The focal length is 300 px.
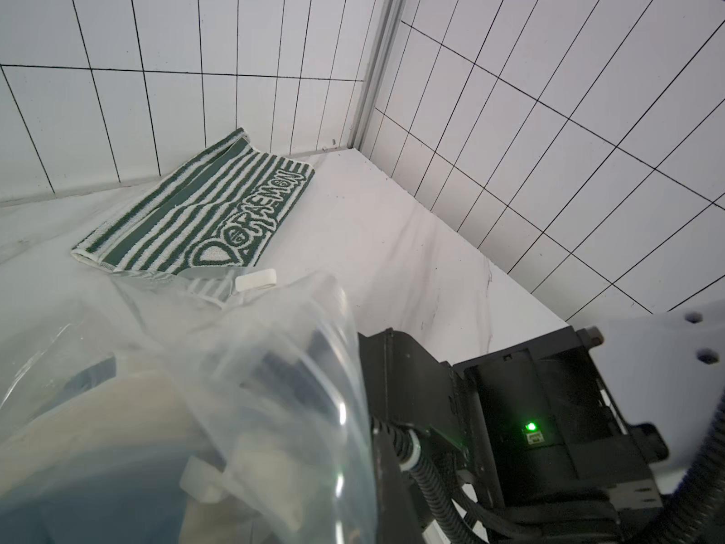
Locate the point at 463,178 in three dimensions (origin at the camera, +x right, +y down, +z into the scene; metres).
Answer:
(0.211, -0.182, 0.641)

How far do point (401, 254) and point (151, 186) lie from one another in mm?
402

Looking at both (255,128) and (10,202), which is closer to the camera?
(10,202)

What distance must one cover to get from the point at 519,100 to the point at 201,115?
20.91 inches

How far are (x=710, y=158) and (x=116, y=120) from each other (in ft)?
2.628

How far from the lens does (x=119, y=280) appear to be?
335mm

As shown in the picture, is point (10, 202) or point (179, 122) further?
point (179, 122)

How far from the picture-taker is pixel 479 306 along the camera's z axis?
0.516 metres

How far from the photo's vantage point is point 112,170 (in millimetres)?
435

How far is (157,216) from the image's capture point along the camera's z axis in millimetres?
395

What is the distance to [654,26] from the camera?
40.8 centimetres

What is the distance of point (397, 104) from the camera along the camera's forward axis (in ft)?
2.225

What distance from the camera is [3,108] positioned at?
33.1cm

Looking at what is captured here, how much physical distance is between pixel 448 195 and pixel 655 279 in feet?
1.229

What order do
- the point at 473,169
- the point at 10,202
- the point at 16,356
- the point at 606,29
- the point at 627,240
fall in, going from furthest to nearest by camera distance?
the point at 473,169
the point at 627,240
the point at 606,29
the point at 10,202
the point at 16,356

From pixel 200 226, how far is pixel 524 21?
22.83 inches

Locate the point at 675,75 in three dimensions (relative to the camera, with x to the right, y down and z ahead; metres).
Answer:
(0.418, -0.247, 0.411)

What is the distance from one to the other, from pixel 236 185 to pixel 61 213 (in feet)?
0.698

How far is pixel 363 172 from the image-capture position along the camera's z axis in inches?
27.04

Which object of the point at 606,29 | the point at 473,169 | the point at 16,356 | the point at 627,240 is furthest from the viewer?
the point at 473,169

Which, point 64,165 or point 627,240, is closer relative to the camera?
point 64,165

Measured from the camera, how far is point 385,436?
84mm

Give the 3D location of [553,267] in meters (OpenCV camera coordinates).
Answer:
(0.364, -0.008, 0.586)
